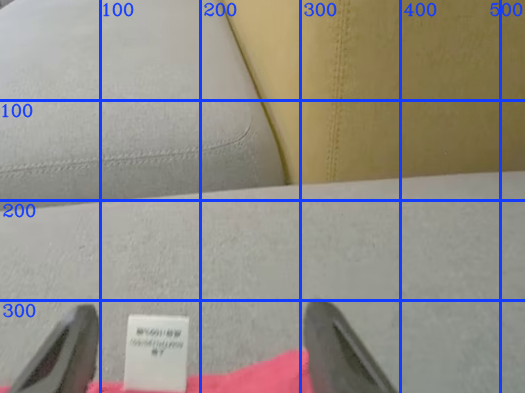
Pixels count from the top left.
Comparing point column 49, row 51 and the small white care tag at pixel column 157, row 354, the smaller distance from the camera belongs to the small white care tag at pixel column 157, row 354.
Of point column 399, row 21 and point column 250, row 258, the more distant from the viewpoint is point column 399, row 21.
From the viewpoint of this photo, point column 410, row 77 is 48.6 centimetres away.
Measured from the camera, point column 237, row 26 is 101.2 centimetres away.
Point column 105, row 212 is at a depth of 36.9 centimetres.
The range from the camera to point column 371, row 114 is 50.5 centimetres.
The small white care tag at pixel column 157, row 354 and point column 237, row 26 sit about 89.5 centimetres from each other.
